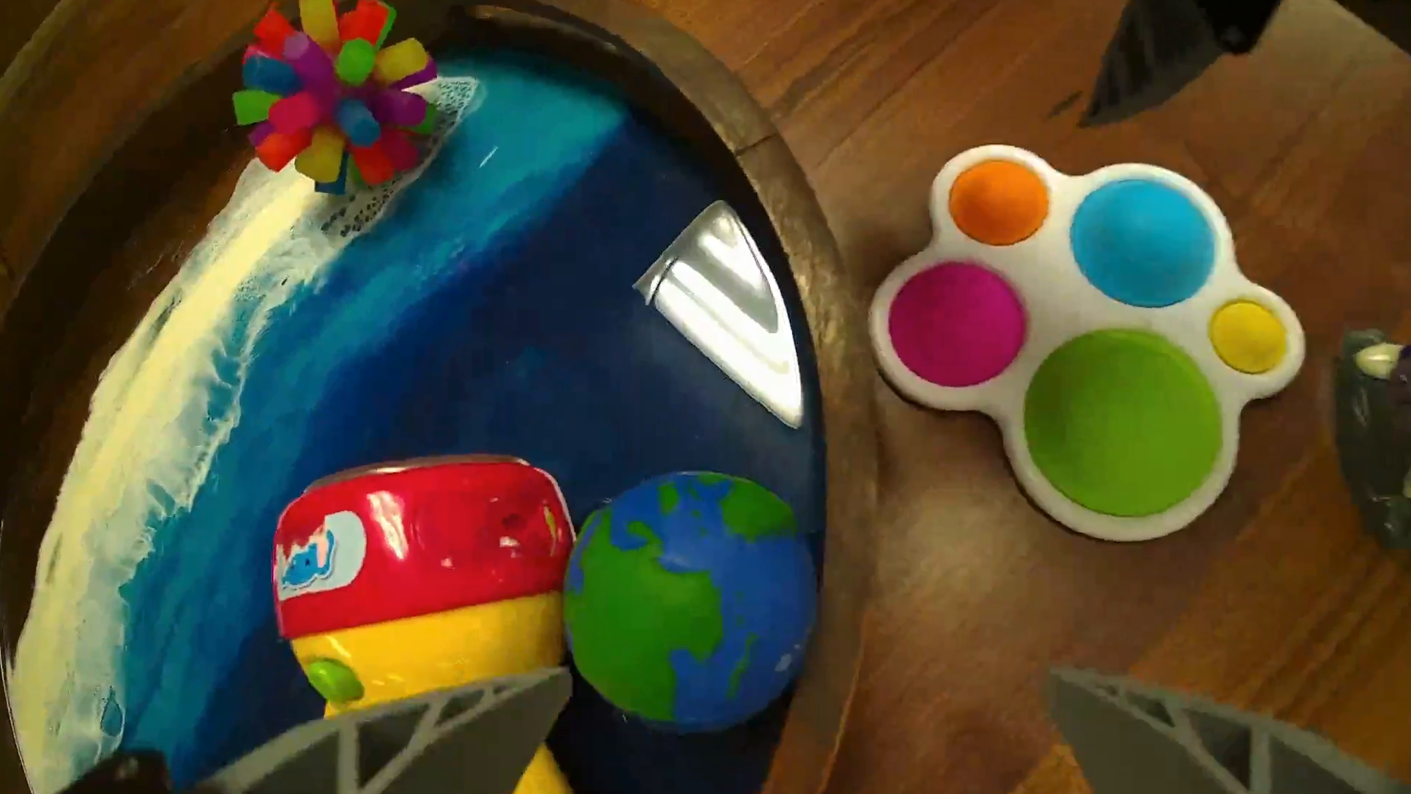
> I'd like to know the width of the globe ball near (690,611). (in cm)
It's about 5.9 centimeters across.
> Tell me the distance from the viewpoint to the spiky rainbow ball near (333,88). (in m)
I'd say 0.216 meters.
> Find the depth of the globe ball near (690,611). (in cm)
The globe ball near (690,611) sits about 15.1 centimeters away.
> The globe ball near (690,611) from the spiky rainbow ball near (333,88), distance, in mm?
Roughly 223 millimeters in a straight line.
